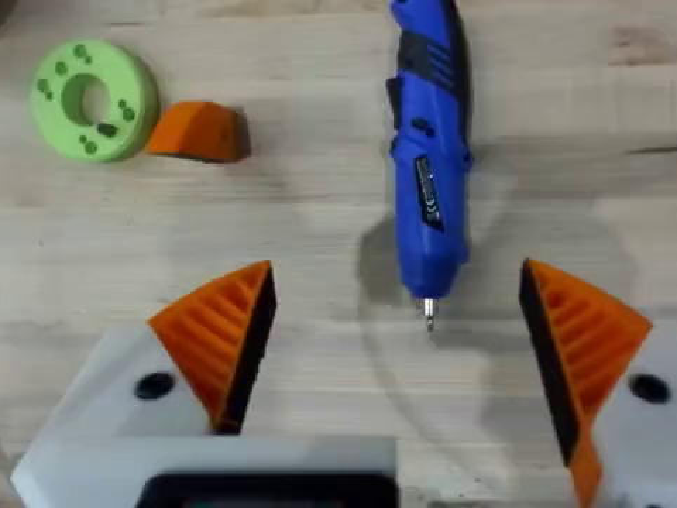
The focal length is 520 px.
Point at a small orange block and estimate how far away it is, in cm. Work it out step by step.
Pixel: (202, 129)
Endpoints: (198, 102), (198, 160)
Apparent span = 160 - 102 = 58 px
Actual span ≈ 3.8 cm
Distance = focal length × actual span / apparent span = 520 × 3.8 / 58 = 34.1 cm
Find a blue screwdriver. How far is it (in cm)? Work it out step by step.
Pixel: (428, 89)
Endpoints: (395, 166), (471, 163)
Apparent span = √((471 - 395)² + (166 - 163)²) = 76 px
Actual span ≈ 5.1 cm
Distance = focal length × actual span / apparent span = 520 × 5.1 / 76 = 34.9 cm
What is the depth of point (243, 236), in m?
0.39
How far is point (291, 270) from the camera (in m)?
0.39
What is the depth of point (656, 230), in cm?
36.0
